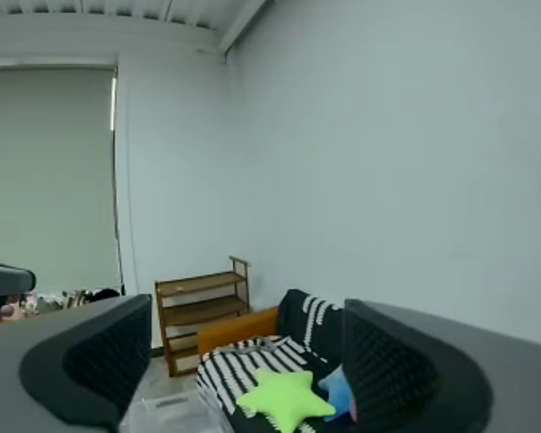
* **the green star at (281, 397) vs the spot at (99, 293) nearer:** the green star at (281, 397)
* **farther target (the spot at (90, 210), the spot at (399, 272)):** the spot at (90, 210)
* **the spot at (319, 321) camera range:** 136 centimetres
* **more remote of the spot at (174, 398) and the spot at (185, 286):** the spot at (185, 286)
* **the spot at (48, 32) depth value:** 116 centimetres
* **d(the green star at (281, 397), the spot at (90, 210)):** 183 centimetres
